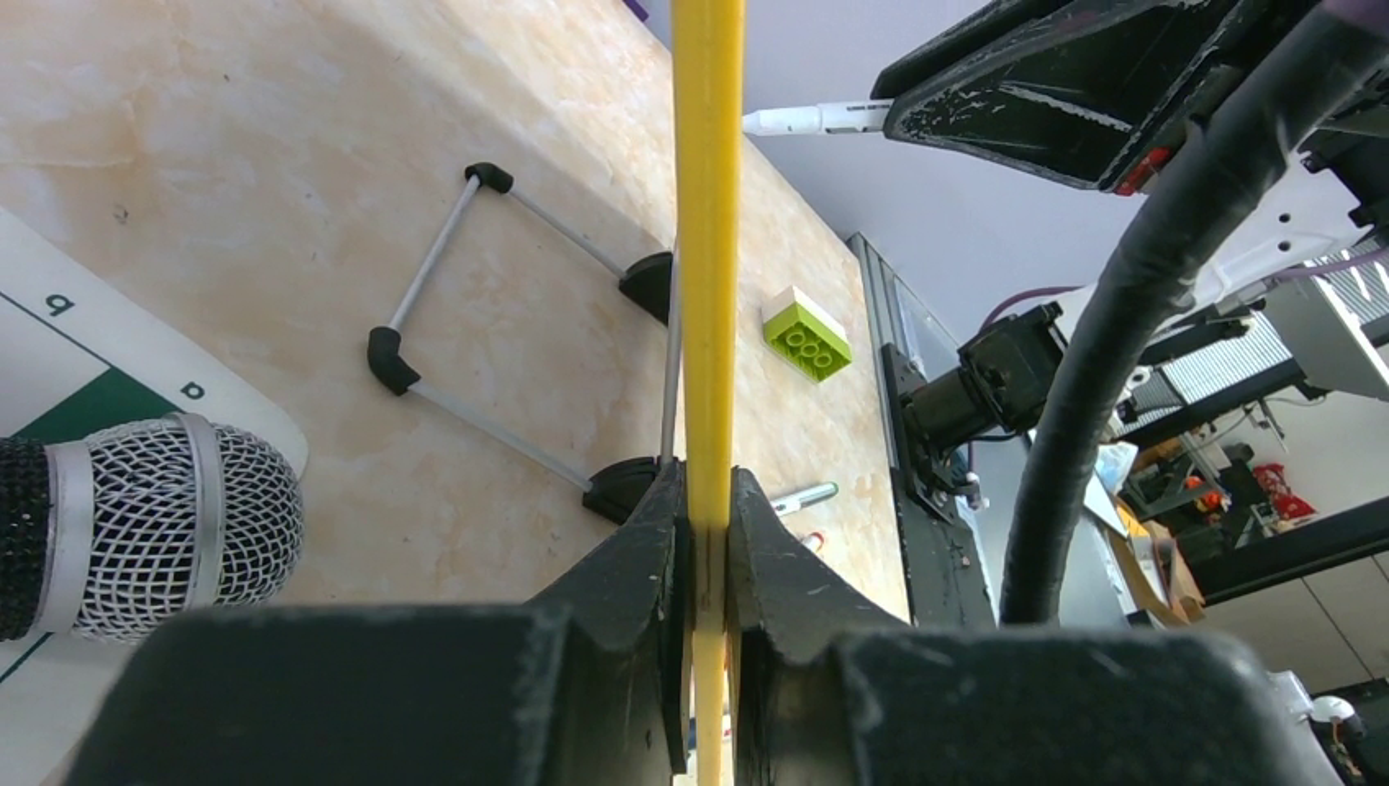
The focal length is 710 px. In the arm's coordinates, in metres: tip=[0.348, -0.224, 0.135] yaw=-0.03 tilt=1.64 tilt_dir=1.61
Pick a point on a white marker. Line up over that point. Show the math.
White marker: pixel (850, 115)
Spot straight below the gripper: (435, 666)
Offset right in the picture ≈ 0.023 m
Offset up in the picture ≈ 0.143 m
Picture right, in the arm's axes = (cos(yaw), sin(yaw)) = (cos(-0.03), sin(-0.03)) = (1.000, -0.030)
Picture up, in the arm's axes = (-sin(yaw), cos(yaw)) = (0.030, 1.000)
Move = offset right × picture right + offset up × picture up = 0.023 × (1.000, -0.030) + 0.143 × (0.030, 1.000) = (0.027, 0.142) m
New position = tip + move = (0.348, -0.224) + (0.027, 0.142) = (0.375, -0.082) m
Distance to move = √(0.027² + 0.142²) = 0.145 m
Already lined up (within 0.02 m)? 0.145 ≥ 0.02, so no
